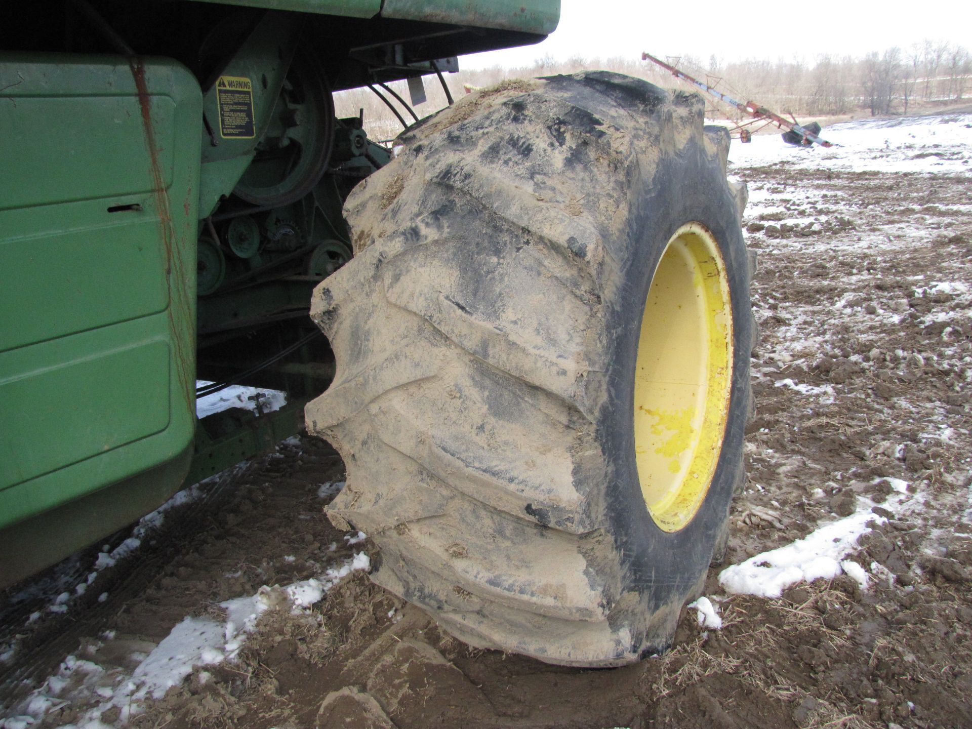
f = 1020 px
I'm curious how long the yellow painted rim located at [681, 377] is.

I'd put the yellow painted rim located at [681, 377] at 3 ft.

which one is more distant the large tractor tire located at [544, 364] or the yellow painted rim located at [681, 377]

the yellow painted rim

